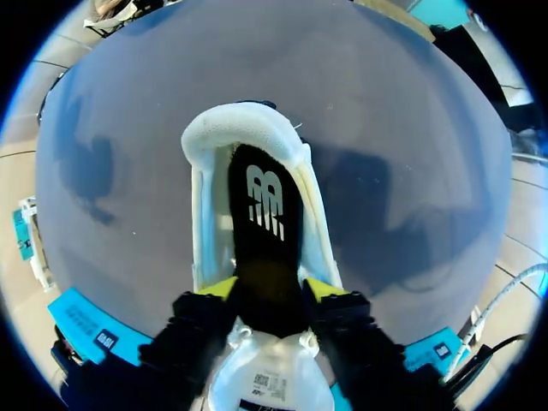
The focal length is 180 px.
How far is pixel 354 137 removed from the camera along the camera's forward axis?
16.4 cm

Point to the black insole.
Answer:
[264,213]

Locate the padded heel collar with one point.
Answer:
[241, 125]

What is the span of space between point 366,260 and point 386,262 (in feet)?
0.109

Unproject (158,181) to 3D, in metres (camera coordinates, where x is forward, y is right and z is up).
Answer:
(0.176, -0.130, 0.032)

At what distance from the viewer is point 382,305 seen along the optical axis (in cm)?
20.8

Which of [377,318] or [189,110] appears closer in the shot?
[189,110]

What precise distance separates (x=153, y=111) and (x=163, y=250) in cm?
17.2

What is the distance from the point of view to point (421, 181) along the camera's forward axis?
0.171 m

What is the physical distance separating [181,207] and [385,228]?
0.769 feet

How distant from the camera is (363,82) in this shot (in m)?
0.149

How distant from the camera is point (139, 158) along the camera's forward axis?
17.0 cm

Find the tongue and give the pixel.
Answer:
(267, 378)

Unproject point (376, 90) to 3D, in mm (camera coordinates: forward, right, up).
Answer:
(150, 120, 138)

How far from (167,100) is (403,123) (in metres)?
0.281

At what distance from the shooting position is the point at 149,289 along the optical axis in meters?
0.208

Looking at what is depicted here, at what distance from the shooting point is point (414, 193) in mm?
174

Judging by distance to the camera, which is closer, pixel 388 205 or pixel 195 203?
pixel 195 203

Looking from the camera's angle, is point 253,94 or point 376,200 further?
point 376,200

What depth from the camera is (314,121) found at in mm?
162
